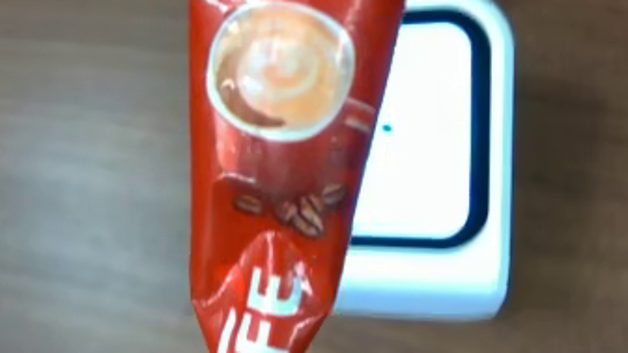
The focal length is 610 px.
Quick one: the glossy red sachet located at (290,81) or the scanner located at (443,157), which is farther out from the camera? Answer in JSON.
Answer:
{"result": "scanner"}
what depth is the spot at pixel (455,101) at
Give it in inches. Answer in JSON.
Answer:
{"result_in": 8.7}
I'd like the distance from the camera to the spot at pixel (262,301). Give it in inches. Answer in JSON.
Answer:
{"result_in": 3.1}
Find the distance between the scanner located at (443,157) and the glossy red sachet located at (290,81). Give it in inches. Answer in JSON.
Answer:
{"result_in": 6.1}
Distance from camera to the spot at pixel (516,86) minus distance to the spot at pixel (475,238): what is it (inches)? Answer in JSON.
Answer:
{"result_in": 3.0}
